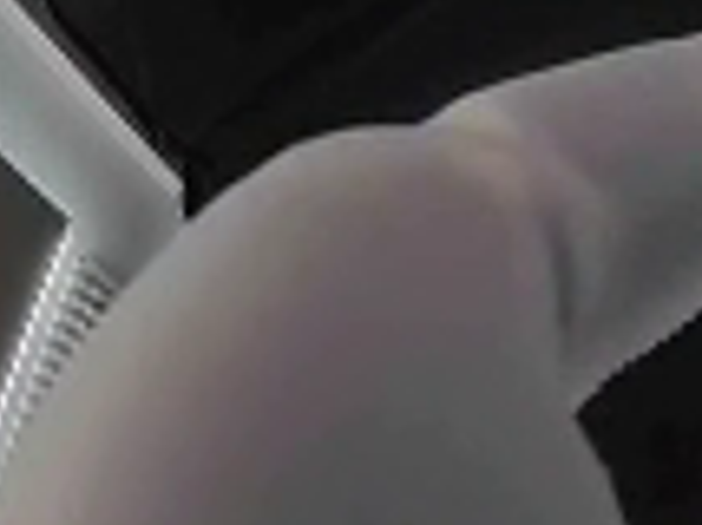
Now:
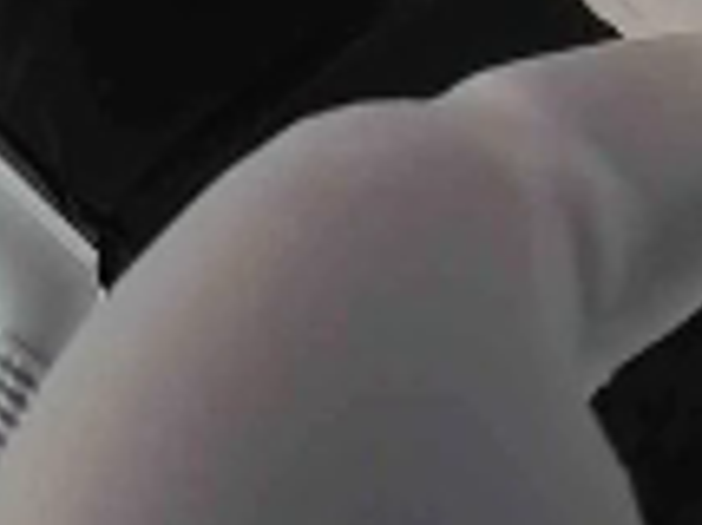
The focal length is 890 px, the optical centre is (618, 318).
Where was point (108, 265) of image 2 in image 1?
[190, 196]
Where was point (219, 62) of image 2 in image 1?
[311, 1]
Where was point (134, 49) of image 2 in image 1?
out of view
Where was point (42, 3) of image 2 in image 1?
out of view
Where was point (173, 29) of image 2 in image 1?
out of view
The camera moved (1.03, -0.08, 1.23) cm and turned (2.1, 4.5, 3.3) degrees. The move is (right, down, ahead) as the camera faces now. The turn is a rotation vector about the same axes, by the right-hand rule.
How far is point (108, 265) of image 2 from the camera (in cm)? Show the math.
Same point in image 1: (190, 196)
Lens distortion: too large to triangulate
Depth by eye: about 146.9 cm
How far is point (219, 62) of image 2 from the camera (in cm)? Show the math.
Same point in image 1: (311, 1)
Lens distortion: too large to triangulate
Depth by eye: about 131.2 cm
